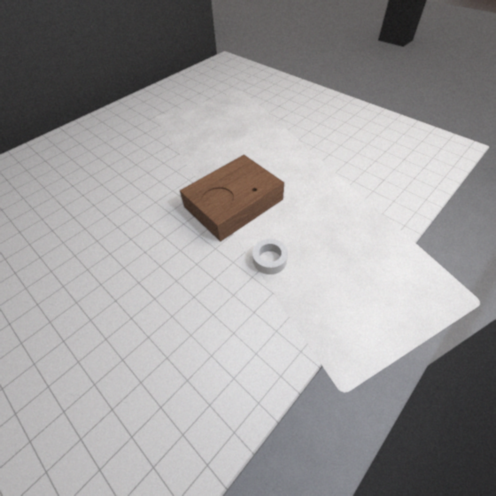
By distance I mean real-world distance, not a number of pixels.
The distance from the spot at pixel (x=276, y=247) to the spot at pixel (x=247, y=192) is 101 millimetres.
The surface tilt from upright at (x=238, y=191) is 89 degrees.
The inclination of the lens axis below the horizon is 53 degrees.
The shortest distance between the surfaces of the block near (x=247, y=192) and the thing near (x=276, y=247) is 50 millimetres.
